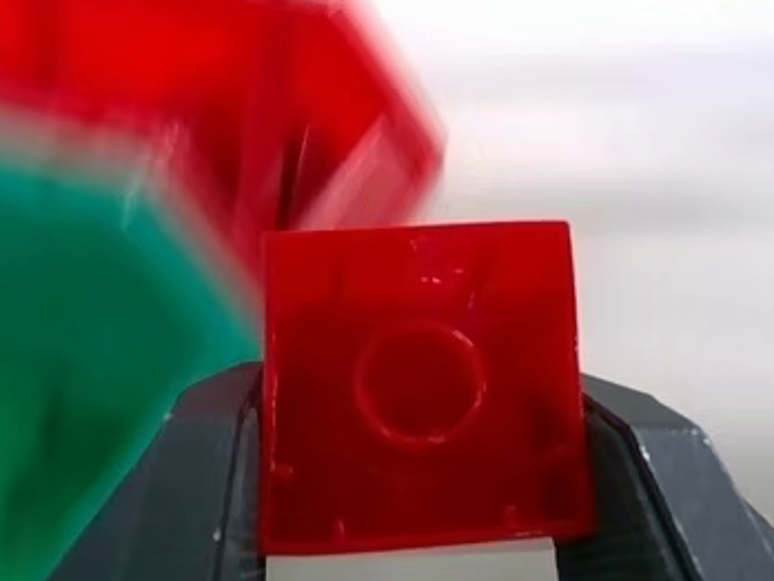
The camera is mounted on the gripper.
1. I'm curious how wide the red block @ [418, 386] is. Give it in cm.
3.3 cm
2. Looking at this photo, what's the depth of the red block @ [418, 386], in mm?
93 mm
